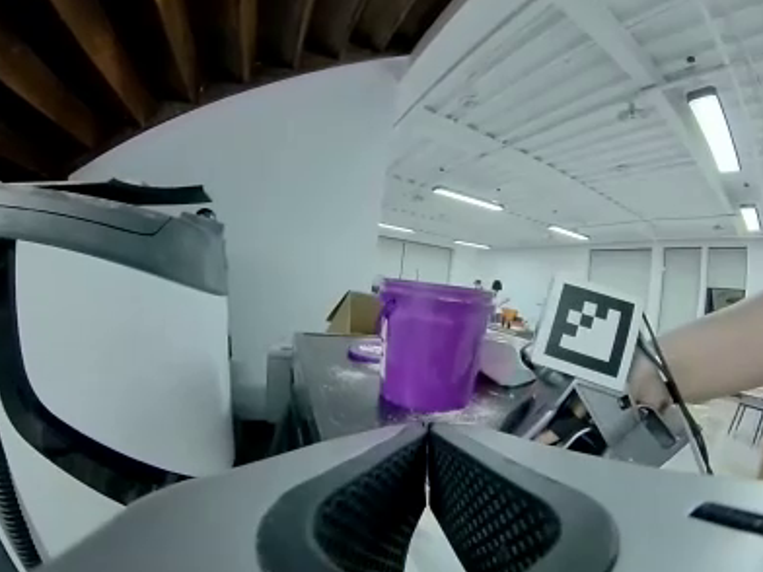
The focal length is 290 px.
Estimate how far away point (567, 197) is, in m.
4.262
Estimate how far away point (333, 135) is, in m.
1.631
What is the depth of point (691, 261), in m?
4.269
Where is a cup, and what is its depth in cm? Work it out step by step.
Pixel: (433, 341)
Edge pixels: (384, 344), (479, 352)
Apparent size = √((479 - 384)² + (352 - 344)²) = 95 px
True size ≈ 12.7 cm
Depth = focal length × true size / apparent size = 290 × 12.7 / 95 = 38.8 cm
